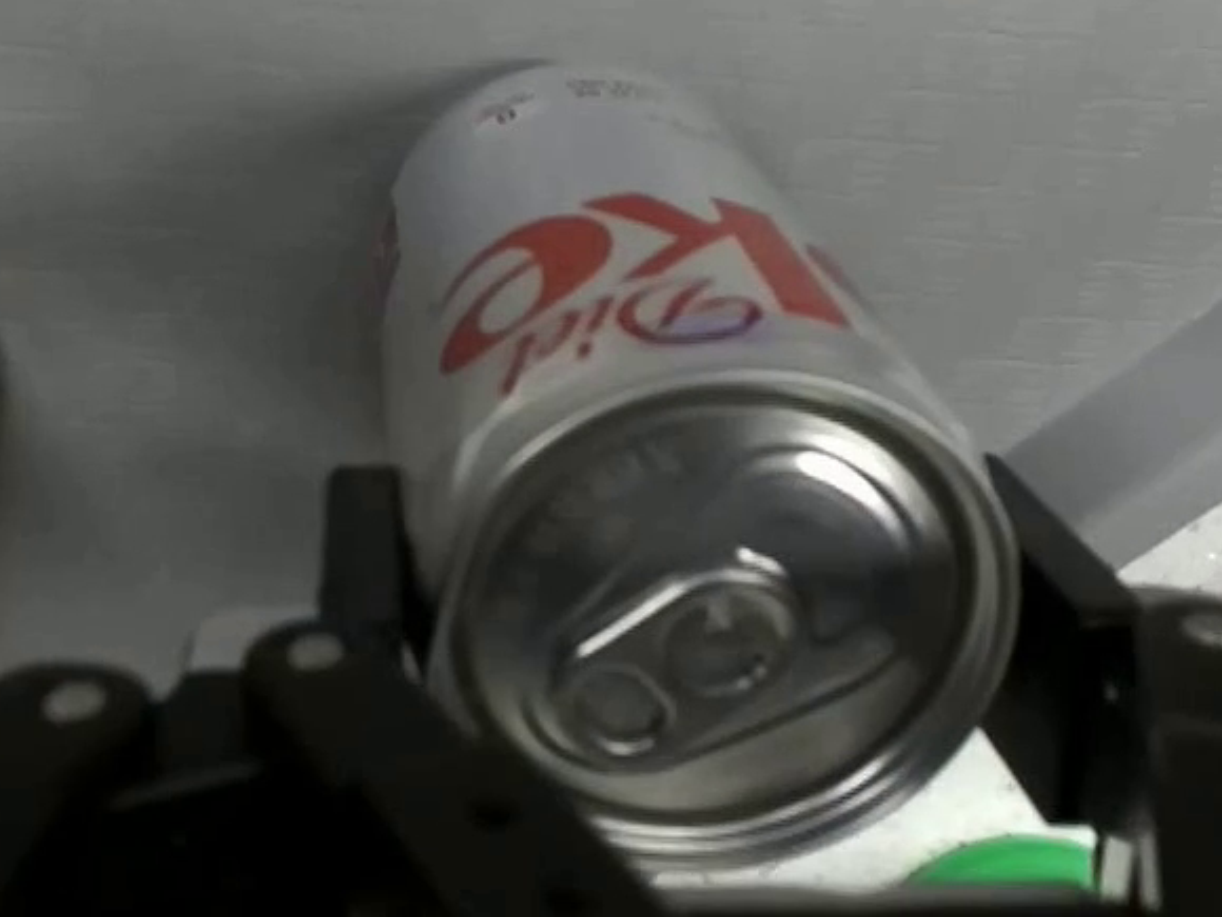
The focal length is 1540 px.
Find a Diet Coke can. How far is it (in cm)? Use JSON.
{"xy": [687, 485], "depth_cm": 14.1}
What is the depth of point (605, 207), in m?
0.170
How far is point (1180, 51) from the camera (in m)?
0.225
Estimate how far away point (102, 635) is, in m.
0.261
